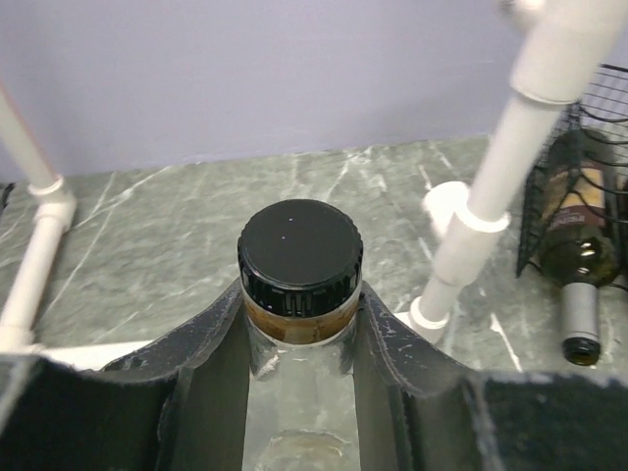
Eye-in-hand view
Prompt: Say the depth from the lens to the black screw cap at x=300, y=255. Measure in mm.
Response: 93 millimetres, roughly.

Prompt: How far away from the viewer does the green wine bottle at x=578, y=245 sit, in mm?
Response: It's roughly 387 millimetres from the lens.

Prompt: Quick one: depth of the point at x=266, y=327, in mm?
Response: Close to 103 millimetres.

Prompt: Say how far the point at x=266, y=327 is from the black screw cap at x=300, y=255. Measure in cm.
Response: 2 centimetres

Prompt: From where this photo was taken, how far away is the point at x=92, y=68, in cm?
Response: Estimated at 45 centimetres.

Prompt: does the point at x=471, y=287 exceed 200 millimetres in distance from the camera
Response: Yes

